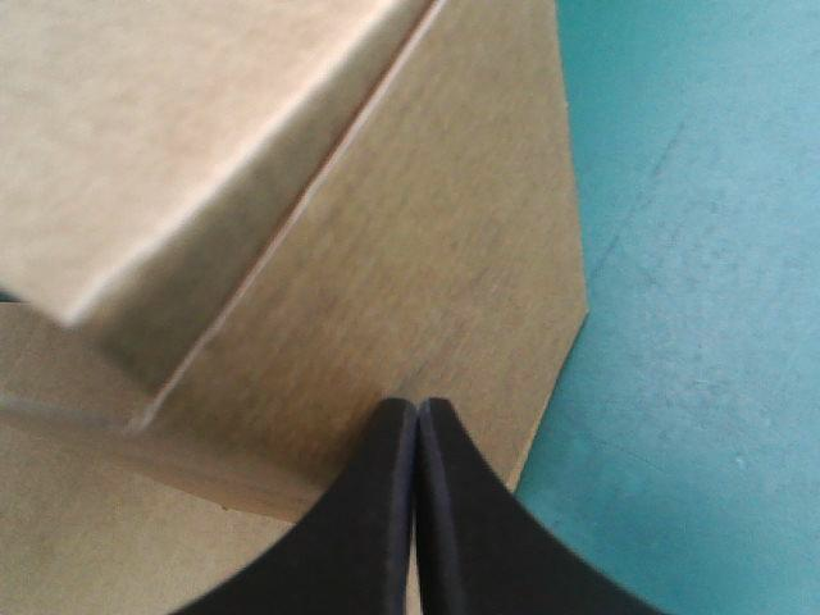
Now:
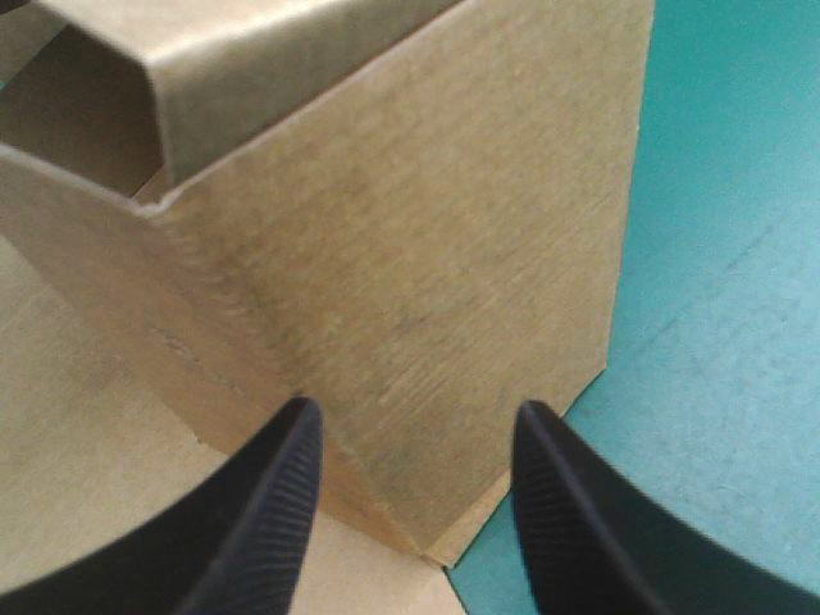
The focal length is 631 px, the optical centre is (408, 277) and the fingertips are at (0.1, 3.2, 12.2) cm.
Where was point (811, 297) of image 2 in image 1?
[734, 183]
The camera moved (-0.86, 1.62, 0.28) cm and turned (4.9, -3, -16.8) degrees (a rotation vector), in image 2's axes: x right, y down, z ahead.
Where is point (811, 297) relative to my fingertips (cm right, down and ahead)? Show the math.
In image 1: (734, 183)
Lens distortion: small
With the camera's turn undone = (734, 183) rotated by (-4.9, 3, 16.8) degrees = (782, 340)
Disparity in y = 340 - 297 = 43 px
Pixels from centre = 340 - 277 = 63 px
Depth = (focal length * move down - pixels from centre * move ahead) / disparity = (631 * 1.62 - 63 * 0.28) / 43 = (1022.22 - 17.64) / 43 = 1004.58 / 43 = 23.4 cm
Right of the camera: about 14.8 cm
Down from the camera: about 0.7 cm
From the fingertips = (right, down, depth) - fingertips = (14.8, 0.7, 23.4) - (0.1, 3.2, 12.2) = (14.7, -2.5, 11.2) cm
Between the fingers? no
